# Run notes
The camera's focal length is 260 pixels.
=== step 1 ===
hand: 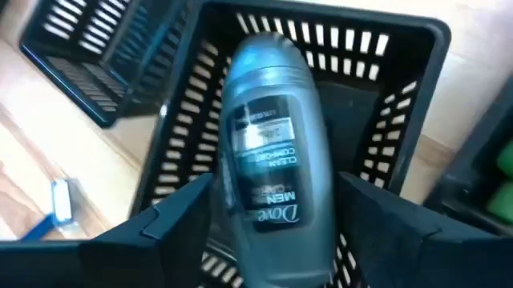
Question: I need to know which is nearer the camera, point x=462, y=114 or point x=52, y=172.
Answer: point x=462, y=114

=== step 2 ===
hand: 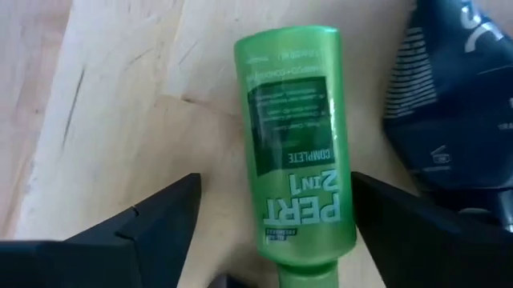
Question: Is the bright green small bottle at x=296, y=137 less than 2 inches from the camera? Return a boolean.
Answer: false

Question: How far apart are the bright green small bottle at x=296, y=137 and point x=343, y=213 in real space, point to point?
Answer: 1.2 inches

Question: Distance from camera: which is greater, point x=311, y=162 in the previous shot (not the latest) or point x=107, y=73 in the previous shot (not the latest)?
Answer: point x=107, y=73 in the previous shot (not the latest)

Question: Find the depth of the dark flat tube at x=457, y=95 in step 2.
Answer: 3.4 inches

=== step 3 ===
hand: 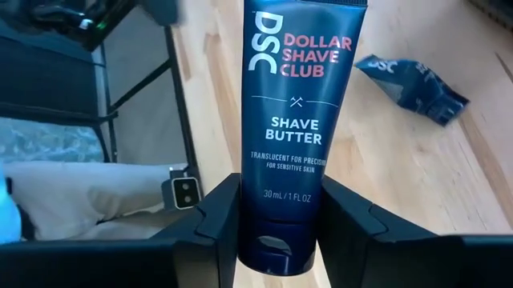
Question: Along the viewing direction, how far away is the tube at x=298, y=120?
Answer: 3.1 inches

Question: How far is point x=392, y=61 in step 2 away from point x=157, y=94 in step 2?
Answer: 3.9 inches

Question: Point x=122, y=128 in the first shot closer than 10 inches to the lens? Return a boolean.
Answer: true

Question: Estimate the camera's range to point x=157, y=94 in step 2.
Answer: 4.3 inches

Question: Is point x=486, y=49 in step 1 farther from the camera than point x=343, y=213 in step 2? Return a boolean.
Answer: true

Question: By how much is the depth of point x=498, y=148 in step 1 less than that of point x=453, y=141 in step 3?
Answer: 4.2 inches

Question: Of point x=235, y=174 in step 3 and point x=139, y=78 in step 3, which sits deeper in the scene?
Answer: point x=139, y=78 in step 3

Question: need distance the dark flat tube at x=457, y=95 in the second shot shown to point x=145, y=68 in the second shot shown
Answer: 4.6 inches

